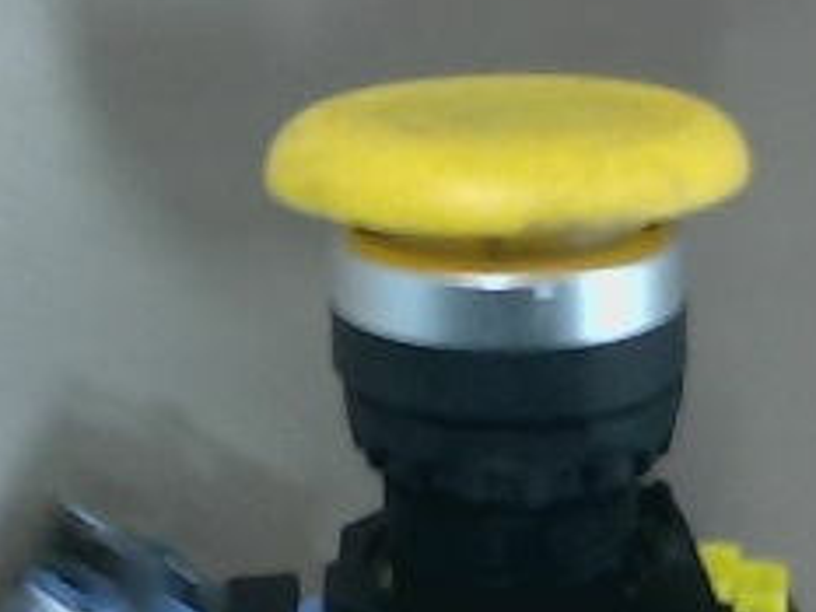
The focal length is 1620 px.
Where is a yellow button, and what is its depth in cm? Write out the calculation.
Pixel: (506, 155)
Edges: (267, 160), (747, 160)
Span in the image = 747 - 267 = 480 px
Physical span: about 4.2 cm
Depth = focal length * physical span / span in the image = 1620 * 4.2 / 480 = 14.2 cm
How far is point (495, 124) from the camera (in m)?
0.142
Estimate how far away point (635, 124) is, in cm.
14.2
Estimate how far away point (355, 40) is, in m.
0.222
